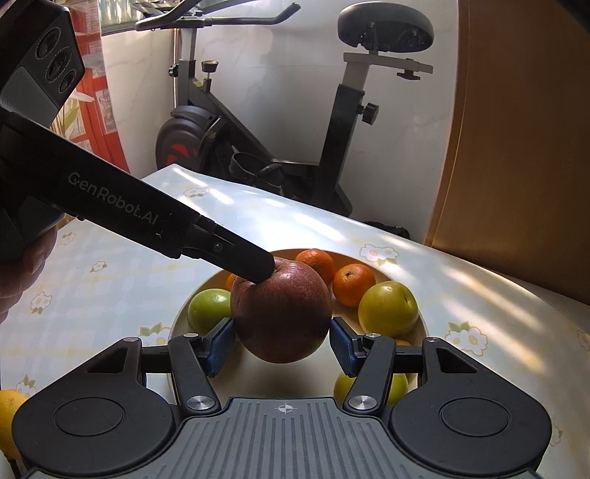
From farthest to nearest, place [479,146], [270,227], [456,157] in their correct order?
1. [270,227]
2. [456,157]
3. [479,146]

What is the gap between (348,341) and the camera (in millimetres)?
104

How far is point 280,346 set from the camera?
0.417 feet

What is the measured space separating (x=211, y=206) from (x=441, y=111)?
759 millimetres

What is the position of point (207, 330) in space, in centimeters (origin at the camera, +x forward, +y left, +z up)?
(19.5, 5.6, -5.5)

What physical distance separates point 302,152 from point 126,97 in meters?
0.821

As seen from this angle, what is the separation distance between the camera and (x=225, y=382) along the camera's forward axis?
189 millimetres

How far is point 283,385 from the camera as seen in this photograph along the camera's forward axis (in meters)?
0.185

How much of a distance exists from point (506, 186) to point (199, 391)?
0.345 meters

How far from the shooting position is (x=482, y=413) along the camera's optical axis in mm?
42

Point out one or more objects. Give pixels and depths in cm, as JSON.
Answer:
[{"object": "exercise bike", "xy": [337, 138], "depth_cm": 63.9}]

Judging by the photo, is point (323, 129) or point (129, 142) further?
point (129, 142)

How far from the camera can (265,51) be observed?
2.755 ft

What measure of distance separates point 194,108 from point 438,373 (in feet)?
3.272

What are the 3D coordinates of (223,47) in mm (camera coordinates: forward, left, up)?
(897, 251, 888)

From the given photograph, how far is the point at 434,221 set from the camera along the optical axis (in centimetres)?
32.1

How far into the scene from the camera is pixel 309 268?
141 mm

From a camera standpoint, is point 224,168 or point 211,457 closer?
point 211,457
